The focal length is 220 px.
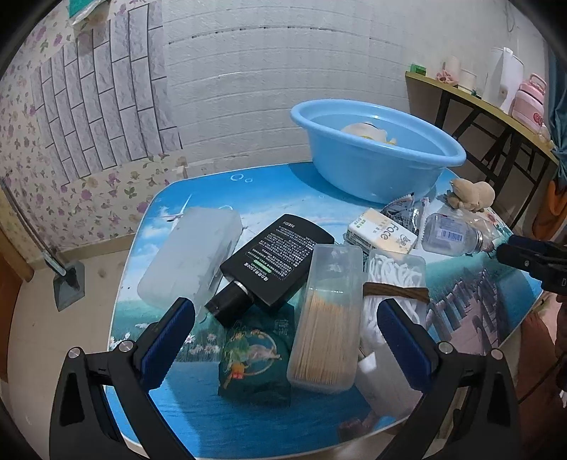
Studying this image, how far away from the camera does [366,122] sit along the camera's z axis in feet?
1.12

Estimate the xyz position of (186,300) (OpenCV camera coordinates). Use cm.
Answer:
(-4.9, 3.2, 9.7)

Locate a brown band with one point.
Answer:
[397,291]

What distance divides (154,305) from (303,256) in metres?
0.13

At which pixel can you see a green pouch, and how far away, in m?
(253, 361), 0.125 m

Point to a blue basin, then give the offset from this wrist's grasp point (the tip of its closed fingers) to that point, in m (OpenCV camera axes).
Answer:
(376, 156), offset (0.091, -0.115, 0.063)

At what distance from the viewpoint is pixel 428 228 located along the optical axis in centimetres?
20.1

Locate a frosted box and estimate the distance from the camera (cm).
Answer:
(191, 262), 16.5 cm

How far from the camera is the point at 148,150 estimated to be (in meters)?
0.64

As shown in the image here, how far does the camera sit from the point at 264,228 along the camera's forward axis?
235mm

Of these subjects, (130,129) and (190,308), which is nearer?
(190,308)

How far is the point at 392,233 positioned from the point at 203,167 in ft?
2.43

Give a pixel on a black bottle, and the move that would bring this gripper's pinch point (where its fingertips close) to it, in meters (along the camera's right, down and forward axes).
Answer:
(276,262), offset (-0.006, -0.014, 0.041)

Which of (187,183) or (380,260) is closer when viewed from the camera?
(380,260)

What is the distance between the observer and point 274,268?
0.17m

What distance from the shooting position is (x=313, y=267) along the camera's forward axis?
12.6 cm

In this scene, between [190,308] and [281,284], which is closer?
[190,308]

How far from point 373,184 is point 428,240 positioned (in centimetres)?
9.0

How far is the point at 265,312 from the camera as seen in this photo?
0.16 m

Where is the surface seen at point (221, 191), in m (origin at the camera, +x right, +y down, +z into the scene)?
(-0.088, -0.063, 0.290)

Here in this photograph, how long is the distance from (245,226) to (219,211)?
38 mm

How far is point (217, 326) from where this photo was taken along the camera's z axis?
0.16 meters
